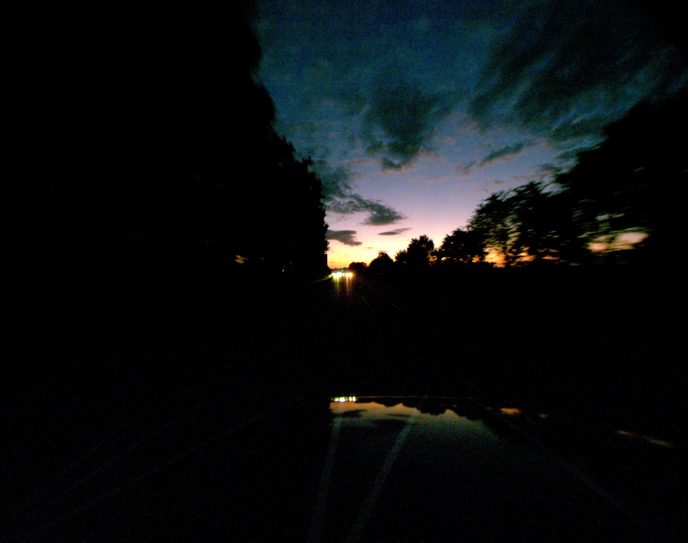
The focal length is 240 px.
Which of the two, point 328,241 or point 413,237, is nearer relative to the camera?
point 328,241

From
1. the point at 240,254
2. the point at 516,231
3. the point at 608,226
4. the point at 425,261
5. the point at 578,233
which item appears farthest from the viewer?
the point at 425,261

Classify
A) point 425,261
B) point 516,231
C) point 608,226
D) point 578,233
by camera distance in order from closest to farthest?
1. point 608,226
2. point 578,233
3. point 516,231
4. point 425,261

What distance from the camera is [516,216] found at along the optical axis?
2826cm

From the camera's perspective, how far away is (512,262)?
31079 millimetres

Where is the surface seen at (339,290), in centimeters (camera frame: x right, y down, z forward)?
(-56, 146, 2159)

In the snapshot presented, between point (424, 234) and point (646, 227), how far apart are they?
46.3 m

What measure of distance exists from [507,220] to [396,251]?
151ft

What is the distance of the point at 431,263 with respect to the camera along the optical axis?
66082mm

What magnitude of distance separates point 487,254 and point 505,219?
789cm

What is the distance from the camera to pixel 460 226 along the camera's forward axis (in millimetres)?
37080

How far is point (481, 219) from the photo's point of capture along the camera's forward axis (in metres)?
30.5

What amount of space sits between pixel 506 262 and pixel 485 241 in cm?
368

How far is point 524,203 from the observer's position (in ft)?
96.5

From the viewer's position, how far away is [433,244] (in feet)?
207

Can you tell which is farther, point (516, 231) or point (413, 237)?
point (413, 237)

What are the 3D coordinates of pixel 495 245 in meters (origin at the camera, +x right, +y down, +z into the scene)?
(20.27, -3.87, 32.66)

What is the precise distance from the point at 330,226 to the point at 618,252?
31758mm

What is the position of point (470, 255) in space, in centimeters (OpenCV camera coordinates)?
(2047, -295, 3944)

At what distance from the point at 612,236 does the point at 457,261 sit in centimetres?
2841

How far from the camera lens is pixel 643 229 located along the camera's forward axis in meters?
18.9

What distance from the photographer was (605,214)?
17558mm

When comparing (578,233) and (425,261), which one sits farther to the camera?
(425,261)
